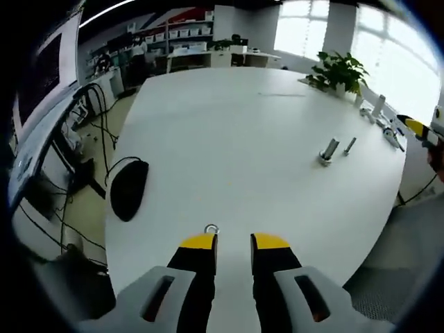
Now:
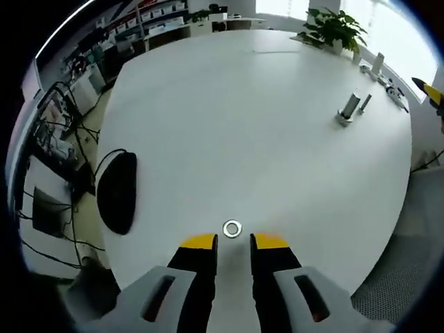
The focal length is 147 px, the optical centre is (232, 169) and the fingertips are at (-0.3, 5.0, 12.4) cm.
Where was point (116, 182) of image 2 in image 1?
[128, 182]
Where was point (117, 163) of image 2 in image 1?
[131, 168]
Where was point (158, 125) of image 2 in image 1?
[171, 145]
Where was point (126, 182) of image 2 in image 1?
[137, 184]
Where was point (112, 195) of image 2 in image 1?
[123, 192]
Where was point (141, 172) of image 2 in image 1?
[150, 179]
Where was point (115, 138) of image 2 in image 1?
[131, 147]
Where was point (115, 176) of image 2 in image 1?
[129, 177]
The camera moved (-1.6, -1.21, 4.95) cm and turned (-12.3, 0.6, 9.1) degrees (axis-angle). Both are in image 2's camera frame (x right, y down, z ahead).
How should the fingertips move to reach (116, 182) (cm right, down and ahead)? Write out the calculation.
In image 1: (128, 182)
Lens distortion: too large to triangulate
Depth by eye ≈ 14.8 cm
Right of the camera ≈ -15.3 cm
Down from the camera ≈ 1.8 cm
Offset = (right, down, depth) − fingertips = (-15.3, 1.8, 14.8) − (-0.3, 5.0, 12.4) = (-15.0, -3.2, 2.4) cm
Is that point where the fingertips would close? no
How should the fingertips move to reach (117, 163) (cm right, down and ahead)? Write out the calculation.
In image 1: (131, 168)
Lens distortion: too large to triangulate
Depth by eye ≈ 16.3 cm
Right of the camera ≈ -16.4 cm
Down from the camera ≈ -0.8 cm
Offset = (right, down, depth) − fingertips = (-16.4, -0.8, 16.3) − (-0.3, 5.0, 12.4) = (-16.1, -5.8, 3.9) cm
Is that point where the fingertips would close? no
